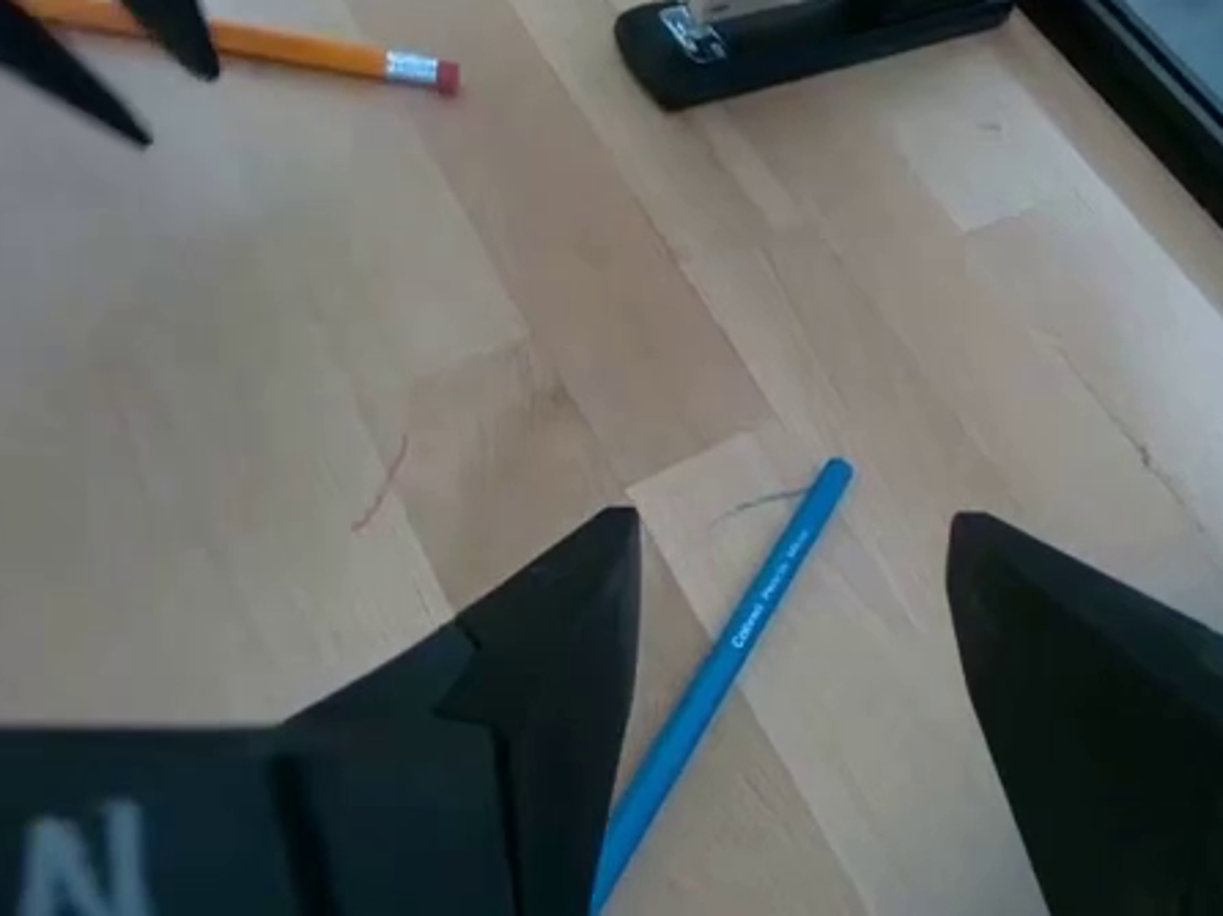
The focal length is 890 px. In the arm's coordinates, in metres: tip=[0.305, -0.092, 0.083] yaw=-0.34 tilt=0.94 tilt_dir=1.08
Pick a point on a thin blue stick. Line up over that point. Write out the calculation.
Thin blue stick: at (667, 752)
Spot straight below the gripper: (664, 731)
Gap right in the image ≈ 0.001 m
Gap up in the image ≈ -0.005 m
Image right, in the arm's axes = (cos(yaw), sin(yaw)) = (cos(-0.34), sin(-0.34)) = (0.943, -0.333)
Image up, in the arm's axes = (-sin(yaw), cos(yaw)) = (0.333, 0.943)
Move = gap right · image right + gap up · image up = 0.001 · (0.943, -0.333) + (-0.005) · (0.333, 0.943) = (-0.001, -0.005) m
Target = tip + move = (0.305, -0.092) + (-0.001, -0.005) = (0.304, -0.097) m
Length of the move = √((-0.001)² + (-0.005)²) = 0.005 m
Lined up already (within 0.02 m)? 0.005 < 0.02, so yes
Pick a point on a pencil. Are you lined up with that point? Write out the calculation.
Pencil: at (83, 12)
Spot straight below the gripper: (664, 731)
Gap right in the image ≈ -0.167 m
Gap up in the image ≈ 0.174 m
Image right, in the arm's axes = (cos(yaw), sin(yaw)) = (cos(-0.34), sin(-0.34)) = (0.943, -0.333)
Image up, in the arm's axes = (-sin(yaw), cos(yaw)) = (0.333, 0.943)
Move = gap right · image right + gap up · image up = -0.167 · (0.943, -0.333) + 0.174 · (0.333, 0.943) = (-0.100, 0.220) m
Target = tip + move = (0.305, -0.092) + (-0.100, 0.220) = (0.205, 0.128) m
Length of the move = √((-0.100)² + 0.220²) = 0.242 m
Lined up (within 0.02 m)? 0.242 ≥ 0.02, so no
